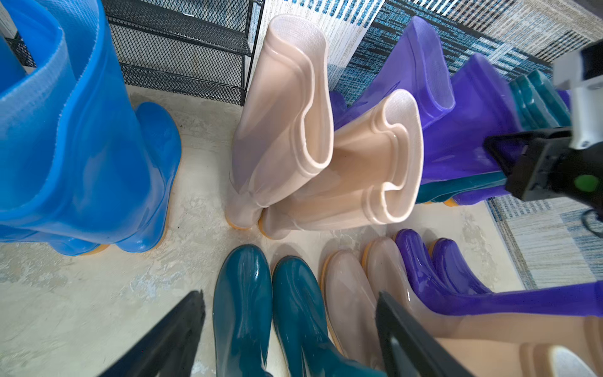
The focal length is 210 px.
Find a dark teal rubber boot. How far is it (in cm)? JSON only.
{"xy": [243, 287], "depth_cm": 28.8}
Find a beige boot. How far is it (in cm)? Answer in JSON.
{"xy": [283, 135], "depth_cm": 17.7}
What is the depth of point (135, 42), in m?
0.368
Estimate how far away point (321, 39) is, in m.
0.194
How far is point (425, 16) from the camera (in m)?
0.405
